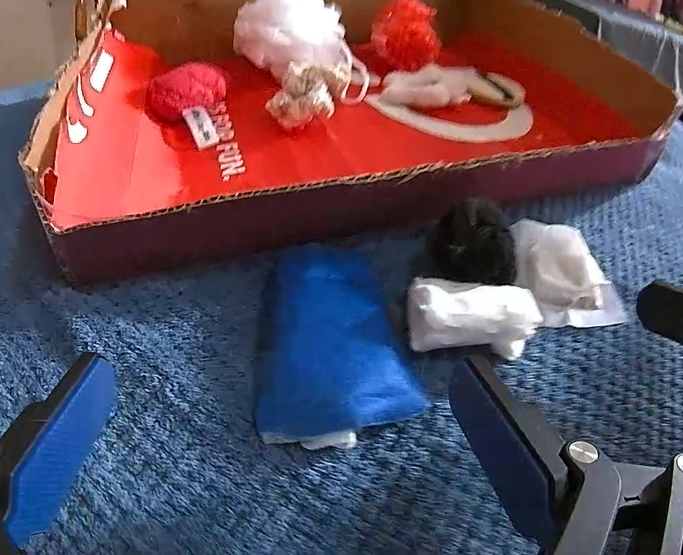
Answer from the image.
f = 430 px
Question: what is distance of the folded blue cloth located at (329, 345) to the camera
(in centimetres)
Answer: 14.1 cm

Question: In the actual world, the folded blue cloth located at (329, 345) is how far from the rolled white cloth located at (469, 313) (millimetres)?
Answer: 50 mm

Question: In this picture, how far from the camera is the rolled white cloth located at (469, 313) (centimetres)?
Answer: 14.8 cm

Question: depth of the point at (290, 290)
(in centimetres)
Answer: 15.8 cm

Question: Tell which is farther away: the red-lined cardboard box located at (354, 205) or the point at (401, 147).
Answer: the point at (401, 147)

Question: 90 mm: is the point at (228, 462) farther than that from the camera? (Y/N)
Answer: Y

